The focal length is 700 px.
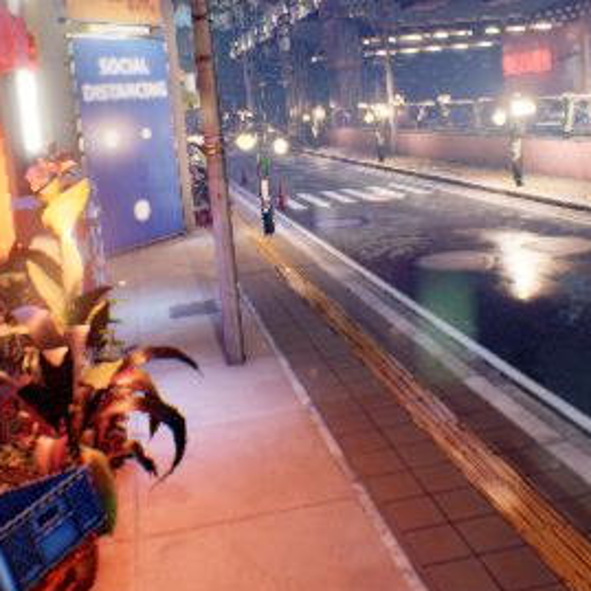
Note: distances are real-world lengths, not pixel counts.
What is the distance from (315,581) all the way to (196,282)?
297 inches

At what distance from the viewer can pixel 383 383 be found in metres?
7.08

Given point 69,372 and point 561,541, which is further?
point 561,541

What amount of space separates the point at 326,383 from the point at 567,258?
21.2ft

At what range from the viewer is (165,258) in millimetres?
13657

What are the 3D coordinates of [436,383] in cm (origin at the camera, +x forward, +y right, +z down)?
(699, 130, 75)

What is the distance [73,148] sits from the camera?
13161mm

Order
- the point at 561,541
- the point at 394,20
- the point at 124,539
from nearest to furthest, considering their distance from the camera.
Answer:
1. the point at 561,541
2. the point at 124,539
3. the point at 394,20

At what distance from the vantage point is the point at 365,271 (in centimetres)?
1220

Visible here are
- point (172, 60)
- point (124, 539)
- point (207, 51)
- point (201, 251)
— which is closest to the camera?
point (124, 539)

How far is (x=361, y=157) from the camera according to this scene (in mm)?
31811

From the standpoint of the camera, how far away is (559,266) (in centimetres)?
1143

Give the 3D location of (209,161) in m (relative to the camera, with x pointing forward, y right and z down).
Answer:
(7.26, -0.92, -1.45)

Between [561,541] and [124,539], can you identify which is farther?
[124,539]

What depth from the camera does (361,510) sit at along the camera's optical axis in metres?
5.10

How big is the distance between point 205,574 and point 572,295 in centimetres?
708

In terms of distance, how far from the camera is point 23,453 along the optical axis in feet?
17.8

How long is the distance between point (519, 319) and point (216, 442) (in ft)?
15.3

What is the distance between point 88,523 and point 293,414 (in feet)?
10.9

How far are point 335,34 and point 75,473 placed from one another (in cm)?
4257

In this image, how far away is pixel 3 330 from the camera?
450 centimetres

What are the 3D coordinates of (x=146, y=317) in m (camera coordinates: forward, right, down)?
(9.88, -2.09, 0.23)

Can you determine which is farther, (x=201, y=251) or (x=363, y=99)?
(x=363, y=99)
